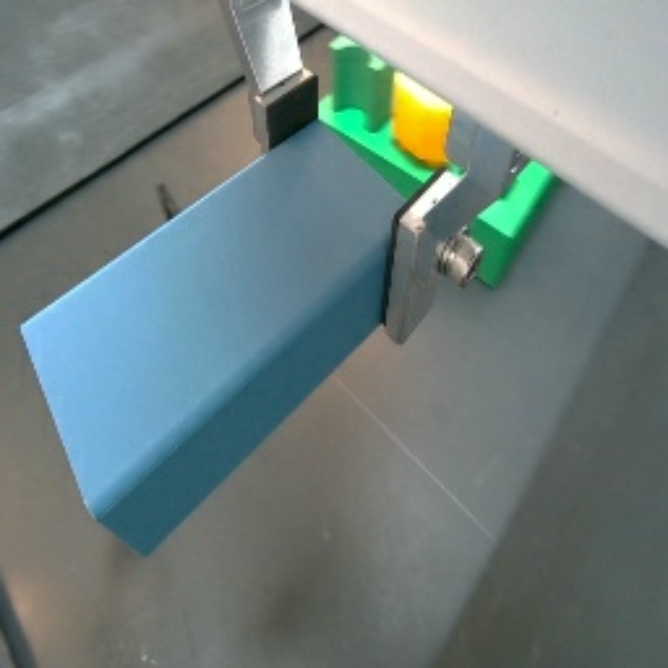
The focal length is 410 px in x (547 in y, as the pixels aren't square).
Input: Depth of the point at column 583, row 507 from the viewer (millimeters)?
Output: 248 millimeters
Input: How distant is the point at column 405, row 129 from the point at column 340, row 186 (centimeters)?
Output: 27 centimeters
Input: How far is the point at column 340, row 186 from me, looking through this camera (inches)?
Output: 5 inches
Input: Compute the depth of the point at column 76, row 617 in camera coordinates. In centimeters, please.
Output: 26 centimeters
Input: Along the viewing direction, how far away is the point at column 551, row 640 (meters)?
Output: 0.21 meters
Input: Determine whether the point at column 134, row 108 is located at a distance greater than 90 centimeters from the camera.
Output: No
